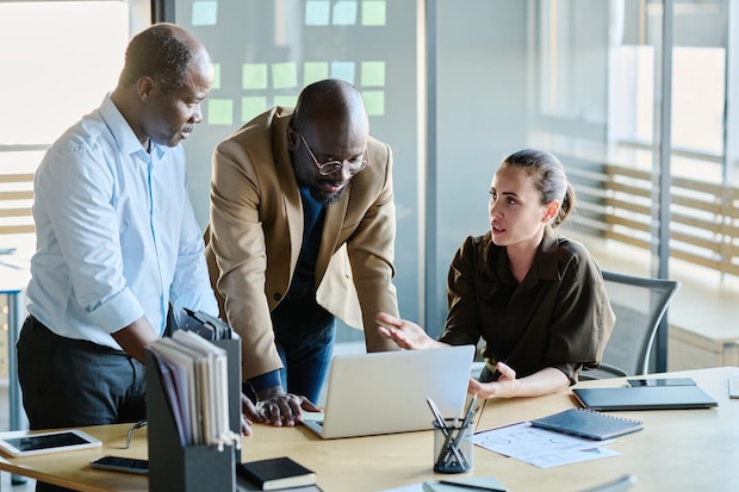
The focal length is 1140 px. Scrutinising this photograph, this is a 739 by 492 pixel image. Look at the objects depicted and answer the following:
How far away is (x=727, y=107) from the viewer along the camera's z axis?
5436mm

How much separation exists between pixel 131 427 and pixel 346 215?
2.86 feet

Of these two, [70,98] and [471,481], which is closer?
[471,481]

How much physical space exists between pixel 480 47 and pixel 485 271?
210 centimetres

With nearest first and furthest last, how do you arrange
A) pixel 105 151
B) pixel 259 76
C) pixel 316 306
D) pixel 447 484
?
pixel 447 484
pixel 105 151
pixel 316 306
pixel 259 76

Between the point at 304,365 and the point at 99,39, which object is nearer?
the point at 304,365

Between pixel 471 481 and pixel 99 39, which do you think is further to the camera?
pixel 99 39

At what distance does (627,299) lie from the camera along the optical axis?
147 inches

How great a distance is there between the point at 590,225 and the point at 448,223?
712mm

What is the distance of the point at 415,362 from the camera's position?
2.50 metres

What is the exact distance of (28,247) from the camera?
5.02 meters

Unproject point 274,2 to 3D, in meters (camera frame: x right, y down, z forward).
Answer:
(-0.40, -1.04, 4.84)

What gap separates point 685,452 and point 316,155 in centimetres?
112

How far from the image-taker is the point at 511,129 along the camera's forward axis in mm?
5200

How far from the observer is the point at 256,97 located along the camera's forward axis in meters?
4.88

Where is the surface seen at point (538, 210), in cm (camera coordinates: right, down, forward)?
(47, -10, 315)

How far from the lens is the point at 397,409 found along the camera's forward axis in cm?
258

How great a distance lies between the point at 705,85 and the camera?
17.8 ft

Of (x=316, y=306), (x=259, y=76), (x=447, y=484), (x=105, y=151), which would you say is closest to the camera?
(x=447, y=484)

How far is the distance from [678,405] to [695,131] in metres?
2.88

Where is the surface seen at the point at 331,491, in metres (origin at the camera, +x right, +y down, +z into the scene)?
(-0.07, 0.48, 2.24)

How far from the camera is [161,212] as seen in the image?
2847mm

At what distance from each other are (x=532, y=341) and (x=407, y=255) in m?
2.05
